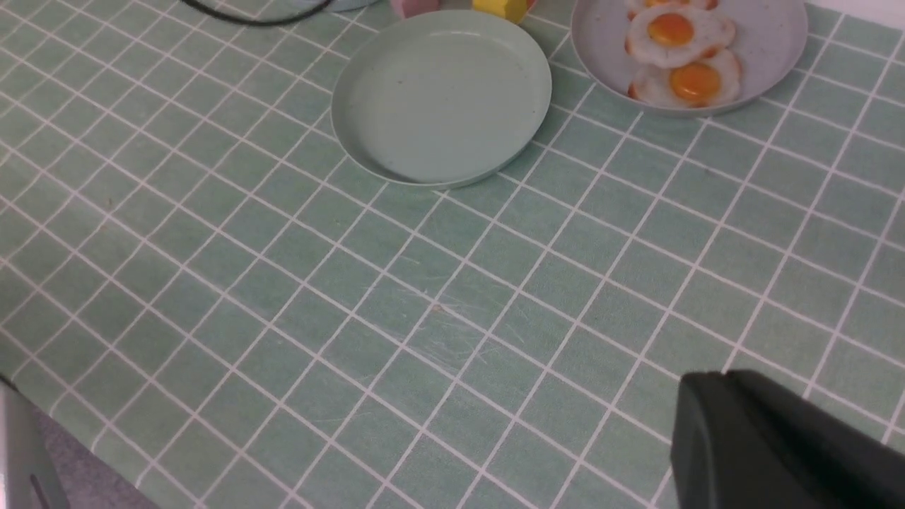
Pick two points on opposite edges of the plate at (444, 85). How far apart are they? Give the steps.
Actual size: about 19.4 cm
Opposite edges: (332, 99), (549, 99)
Size in pixels = 549 - 332 = 217 px
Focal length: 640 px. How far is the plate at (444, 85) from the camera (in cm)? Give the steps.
Depth = focal length * actual size / size in pixels = 640 * 19.4 / 217 = 57.2 cm
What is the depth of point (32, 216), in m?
0.580
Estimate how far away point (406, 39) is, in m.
0.605
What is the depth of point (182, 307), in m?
0.508
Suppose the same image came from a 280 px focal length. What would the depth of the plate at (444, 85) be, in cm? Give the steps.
Depth = focal length * actual size / size in pixels = 280 * 19.4 / 217 = 25.0 cm
